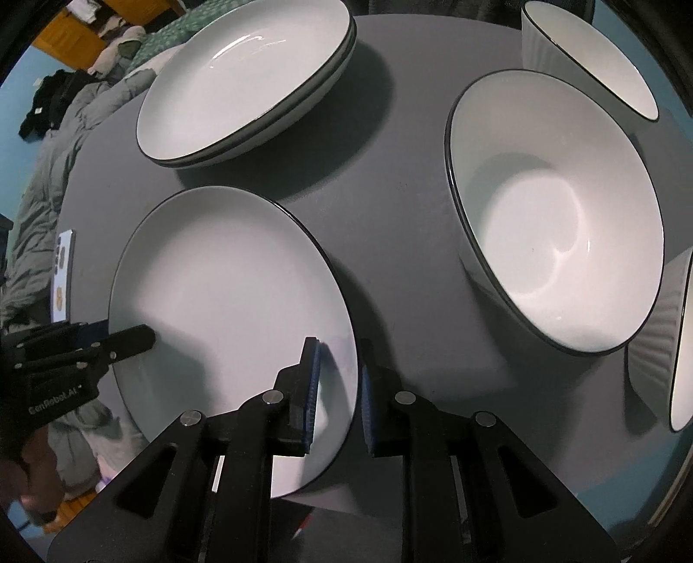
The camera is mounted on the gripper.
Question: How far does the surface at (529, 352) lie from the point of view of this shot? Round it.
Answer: 11 centimeters.

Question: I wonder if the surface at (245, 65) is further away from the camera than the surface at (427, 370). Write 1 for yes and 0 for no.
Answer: 1

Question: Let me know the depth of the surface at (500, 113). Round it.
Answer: 8 centimeters.

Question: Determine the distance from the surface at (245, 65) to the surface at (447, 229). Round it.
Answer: 19 centimeters.

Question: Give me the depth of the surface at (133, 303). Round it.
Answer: 14 centimeters.

